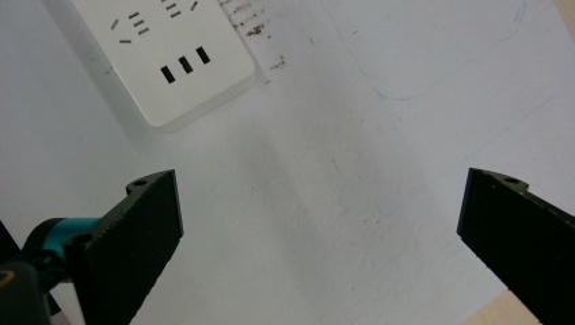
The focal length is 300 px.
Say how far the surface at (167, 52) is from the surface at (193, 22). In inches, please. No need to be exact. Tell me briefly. About 1 inch apart.
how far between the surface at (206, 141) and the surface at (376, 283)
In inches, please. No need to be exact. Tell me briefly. approx 7 inches
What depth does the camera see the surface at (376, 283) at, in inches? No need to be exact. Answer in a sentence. It's 10 inches away.
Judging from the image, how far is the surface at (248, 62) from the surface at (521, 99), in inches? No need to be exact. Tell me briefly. approx 10 inches
